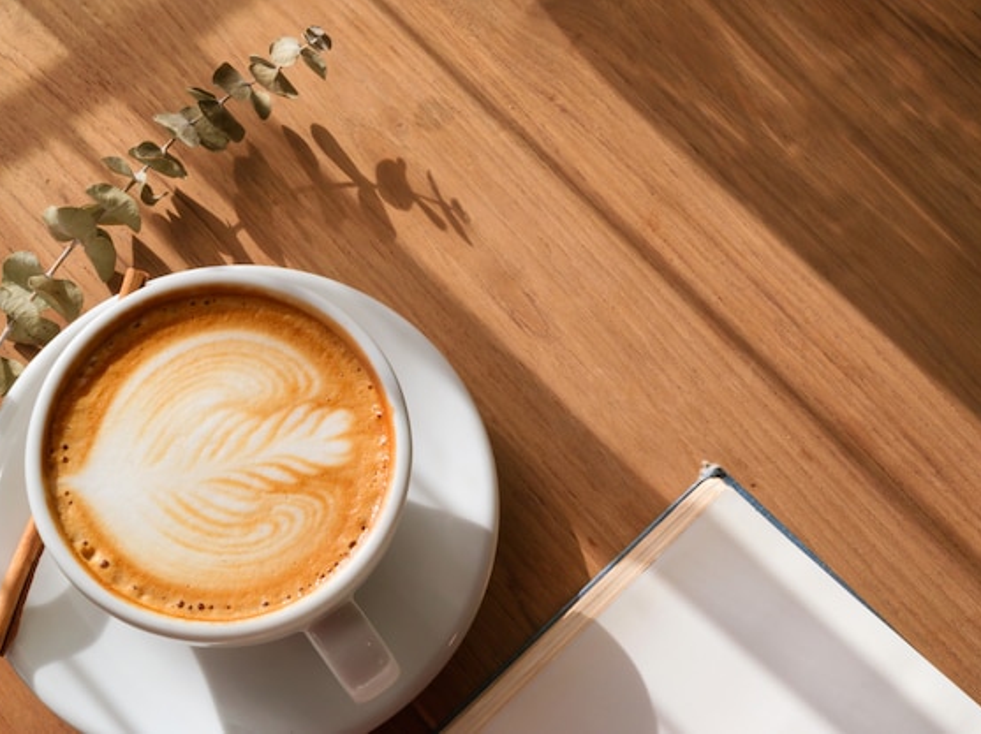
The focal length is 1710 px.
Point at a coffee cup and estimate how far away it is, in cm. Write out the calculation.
Pixel: (226, 467)
Edges: (106, 308), (388, 685)
Apparent size = sqrt((388 - 106)^2 + (685 - 308)^2) = 471 px
True size ≈ 13.8 cm
Depth = focal length * true size / apparent size = 1710 * 13.8 / 471 = 50.1 cm
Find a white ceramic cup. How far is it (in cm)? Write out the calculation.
Pixel: (317, 604)
Edges: (113, 301), (374, 696)
Apparent size = sqrt((374 - 113)^2 + (696 - 301)^2) = 473 px
True size ≈ 13.4 cm
Depth = focal length * true size / apparent size = 1710 * 13.4 / 473 = 48.4 cm
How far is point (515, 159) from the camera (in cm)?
59.0
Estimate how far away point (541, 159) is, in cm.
59.0
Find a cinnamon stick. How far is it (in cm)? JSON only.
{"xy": [29, 553], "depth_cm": 51.9}
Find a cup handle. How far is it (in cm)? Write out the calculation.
Pixel: (354, 652)
Edges: (328, 615), (383, 692)
Apparent size = sqrt((383 - 328)^2 + (692 - 615)^2) = 95 px
True size ≈ 2.7 cm
Depth = focal length * true size / apparent size = 1710 * 2.7 / 95 = 48.6 cm
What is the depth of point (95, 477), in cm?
49.7
